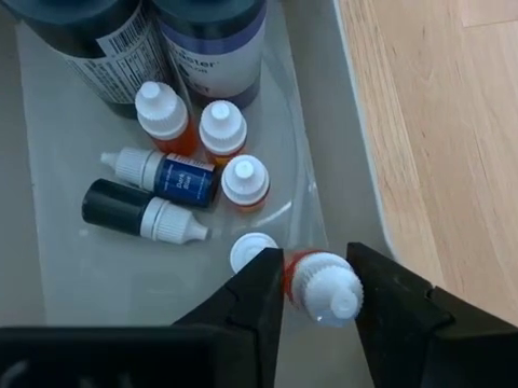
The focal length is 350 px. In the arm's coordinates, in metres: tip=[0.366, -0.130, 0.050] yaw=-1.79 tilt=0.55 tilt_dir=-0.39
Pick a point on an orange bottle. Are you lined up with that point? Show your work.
Orange bottle: pixel (166, 123)
Spot straight below the gripper: (315, 254)
Offset right in the image ≈ -0.051 m
Offset up in the image ≈ 0.046 m
Image right, in the arm's axes = (cos(yaw), sin(yaw)) = (cos(-1.79), sin(-1.79)) = (-0.217, -0.976)
Image up, in the arm's axes = (-sin(yaw), cos(yaw)) = (0.976, -0.217)
Move = offset right × image right + offset up × image up = -0.051 × (-0.217, -0.976) + 0.046 × (0.976, -0.217) = (0.056, 0.040) m
Goal = tip + move = (0.366, -0.130) + (0.056, 0.040) = (0.422, -0.090) m
Length of the move = √(0.056² + 0.040²) = 0.069 m
Lined up (within 0.02 m)? 0.069 ≥ 0.02, so no
